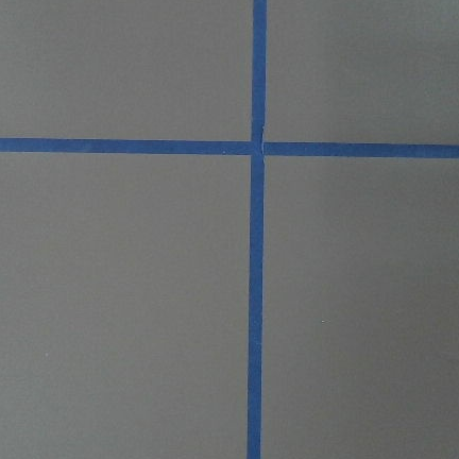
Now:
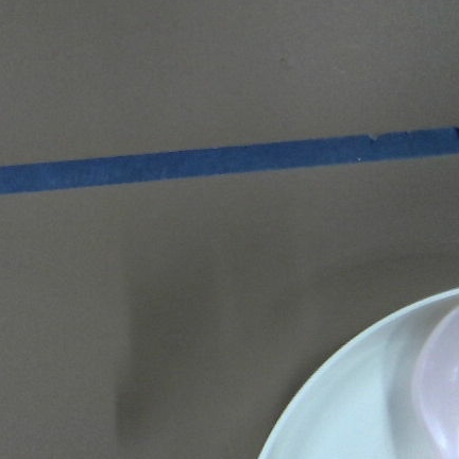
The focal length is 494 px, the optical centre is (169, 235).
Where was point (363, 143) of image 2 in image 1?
out of view
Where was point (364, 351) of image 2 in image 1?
out of view
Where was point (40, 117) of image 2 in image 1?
[421, 122]
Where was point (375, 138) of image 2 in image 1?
out of view
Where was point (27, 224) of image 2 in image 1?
[409, 173]
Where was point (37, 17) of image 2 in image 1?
[424, 74]
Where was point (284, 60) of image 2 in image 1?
out of view
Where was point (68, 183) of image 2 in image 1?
[431, 155]
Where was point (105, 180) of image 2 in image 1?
[448, 156]
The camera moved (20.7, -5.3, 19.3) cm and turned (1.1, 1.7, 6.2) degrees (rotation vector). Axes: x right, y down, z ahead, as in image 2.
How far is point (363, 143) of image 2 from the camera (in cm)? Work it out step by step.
Same point in image 1: out of view, so can't triangulate
Depth ≈ 17.4 cm
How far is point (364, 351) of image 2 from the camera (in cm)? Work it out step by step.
Same point in image 1: out of view, so can't triangulate
Depth ≈ 16.3 cm
